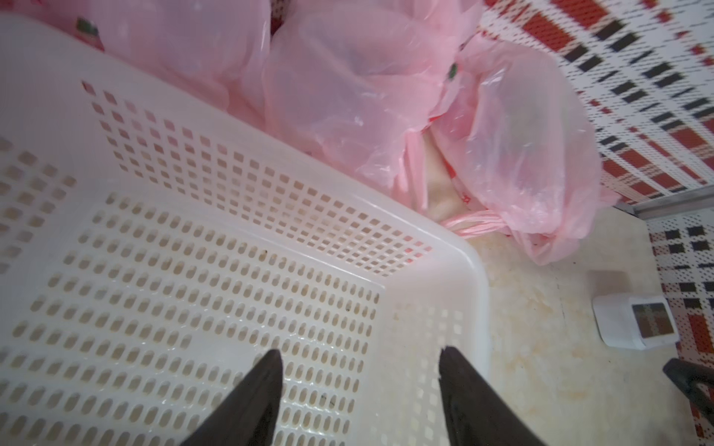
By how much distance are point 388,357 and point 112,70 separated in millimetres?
275

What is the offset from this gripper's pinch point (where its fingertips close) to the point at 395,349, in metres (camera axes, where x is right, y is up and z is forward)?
(0.035, -0.064, 0.141)

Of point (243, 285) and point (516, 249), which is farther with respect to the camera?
point (516, 249)

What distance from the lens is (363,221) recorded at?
0.193 meters

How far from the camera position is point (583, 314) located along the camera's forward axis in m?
0.408

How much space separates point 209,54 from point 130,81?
66 mm

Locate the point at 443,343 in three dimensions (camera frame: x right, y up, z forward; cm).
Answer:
(6.9, -9.4, 20.3)

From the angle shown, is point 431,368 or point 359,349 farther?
point 359,349

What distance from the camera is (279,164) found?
0.163 metres

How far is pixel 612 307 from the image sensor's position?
0.402 m

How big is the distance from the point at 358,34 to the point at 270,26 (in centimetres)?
8.0

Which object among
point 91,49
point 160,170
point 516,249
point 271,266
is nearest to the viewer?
point 91,49

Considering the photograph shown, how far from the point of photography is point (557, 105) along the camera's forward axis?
0.292m

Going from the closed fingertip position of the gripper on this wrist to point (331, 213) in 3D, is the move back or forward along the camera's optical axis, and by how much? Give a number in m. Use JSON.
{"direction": "forward", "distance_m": 0.098}

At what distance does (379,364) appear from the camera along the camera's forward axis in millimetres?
244

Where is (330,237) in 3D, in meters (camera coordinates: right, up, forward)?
(-0.025, -0.014, 0.220)

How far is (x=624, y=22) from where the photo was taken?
0.276 metres

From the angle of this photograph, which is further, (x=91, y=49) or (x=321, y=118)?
(x=321, y=118)

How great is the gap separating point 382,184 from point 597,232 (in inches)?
21.05

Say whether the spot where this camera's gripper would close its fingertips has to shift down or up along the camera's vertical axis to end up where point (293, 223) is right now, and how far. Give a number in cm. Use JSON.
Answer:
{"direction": "up", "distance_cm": 4.8}

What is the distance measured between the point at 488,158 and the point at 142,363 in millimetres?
369

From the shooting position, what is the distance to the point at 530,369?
33.7cm

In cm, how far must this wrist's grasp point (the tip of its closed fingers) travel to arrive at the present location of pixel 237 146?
13.5

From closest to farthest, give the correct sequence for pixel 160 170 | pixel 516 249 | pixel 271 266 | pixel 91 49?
pixel 91 49 < pixel 160 170 < pixel 271 266 < pixel 516 249

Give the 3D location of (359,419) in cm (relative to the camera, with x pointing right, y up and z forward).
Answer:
(0.0, -17.4, 23.2)

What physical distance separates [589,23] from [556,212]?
0.205 metres

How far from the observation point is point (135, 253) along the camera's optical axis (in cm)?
19.8
